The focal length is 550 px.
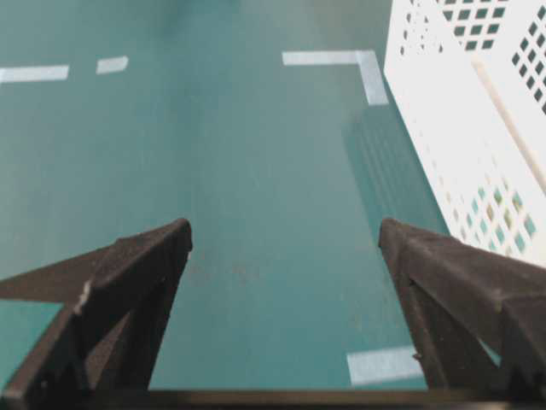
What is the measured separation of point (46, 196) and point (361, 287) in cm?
23.7

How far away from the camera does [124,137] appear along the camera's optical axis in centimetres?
44.5

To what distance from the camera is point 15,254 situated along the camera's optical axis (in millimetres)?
379

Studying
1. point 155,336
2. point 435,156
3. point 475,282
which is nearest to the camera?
point 475,282

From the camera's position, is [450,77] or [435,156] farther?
[435,156]

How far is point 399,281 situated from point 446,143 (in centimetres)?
26.0

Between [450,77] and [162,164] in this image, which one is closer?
[450,77]

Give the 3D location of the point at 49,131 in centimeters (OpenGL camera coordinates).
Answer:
(-17.7, 6.5, -44.6)

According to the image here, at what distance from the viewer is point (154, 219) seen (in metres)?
0.400

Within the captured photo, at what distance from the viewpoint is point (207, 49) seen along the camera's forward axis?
0.512m

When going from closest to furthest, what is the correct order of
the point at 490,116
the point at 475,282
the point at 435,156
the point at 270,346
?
the point at 475,282, the point at 490,116, the point at 270,346, the point at 435,156

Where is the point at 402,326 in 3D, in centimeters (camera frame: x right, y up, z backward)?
(8.5, -7.3, -35.6)

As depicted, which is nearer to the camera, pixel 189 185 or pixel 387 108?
pixel 189 185

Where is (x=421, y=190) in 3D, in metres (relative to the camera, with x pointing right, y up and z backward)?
(0.116, 0.017, -0.422)

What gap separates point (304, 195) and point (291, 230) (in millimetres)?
34

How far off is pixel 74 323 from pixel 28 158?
1.255 ft

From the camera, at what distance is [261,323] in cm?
35.5

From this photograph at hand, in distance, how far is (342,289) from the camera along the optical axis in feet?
1.217

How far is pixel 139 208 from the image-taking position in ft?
1.328

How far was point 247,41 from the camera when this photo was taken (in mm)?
522

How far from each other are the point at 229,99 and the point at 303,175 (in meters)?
0.102

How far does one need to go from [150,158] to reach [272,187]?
0.099 m

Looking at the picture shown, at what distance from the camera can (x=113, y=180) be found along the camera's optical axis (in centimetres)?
41.9
